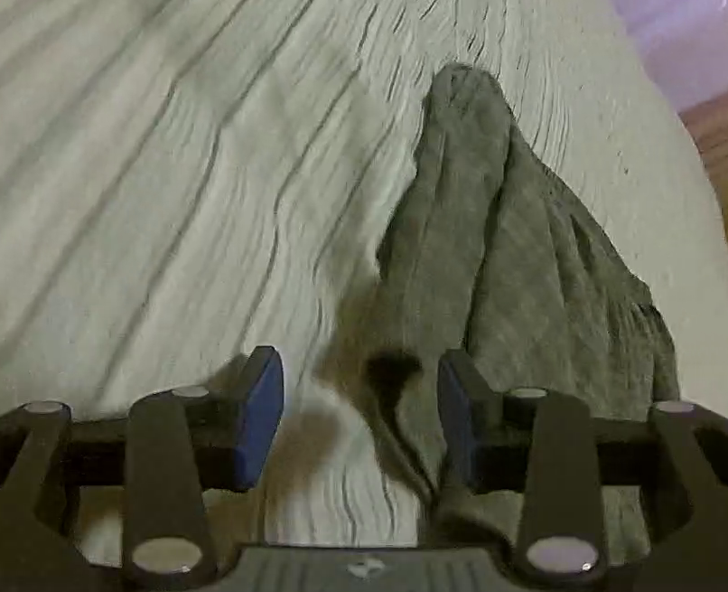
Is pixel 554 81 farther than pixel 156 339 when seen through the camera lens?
Yes

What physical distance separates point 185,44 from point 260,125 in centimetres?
3.3

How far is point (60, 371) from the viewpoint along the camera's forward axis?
4.45 inches

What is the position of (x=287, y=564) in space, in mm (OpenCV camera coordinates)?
(-8, 28, 67)

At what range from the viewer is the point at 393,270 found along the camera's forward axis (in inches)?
7.90

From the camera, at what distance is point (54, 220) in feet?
0.397

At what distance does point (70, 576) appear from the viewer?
0.060 meters

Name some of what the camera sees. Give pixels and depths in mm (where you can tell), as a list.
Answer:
- pale ribbed bedspread [18, 30]: 125 mm
- grey knitted garment [506, 238]

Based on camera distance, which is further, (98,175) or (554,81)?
(554,81)

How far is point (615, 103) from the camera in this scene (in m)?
0.840

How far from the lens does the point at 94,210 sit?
0.131 m

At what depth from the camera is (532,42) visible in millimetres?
574

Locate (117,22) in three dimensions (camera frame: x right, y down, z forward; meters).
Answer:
(-0.065, -0.069, 0.156)

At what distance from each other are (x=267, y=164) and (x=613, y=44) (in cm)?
106.7

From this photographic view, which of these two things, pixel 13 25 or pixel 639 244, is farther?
pixel 639 244

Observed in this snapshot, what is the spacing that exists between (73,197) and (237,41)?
9.3 cm

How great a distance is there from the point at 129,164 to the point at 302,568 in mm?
107

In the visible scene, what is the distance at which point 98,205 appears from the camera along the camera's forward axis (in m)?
0.132
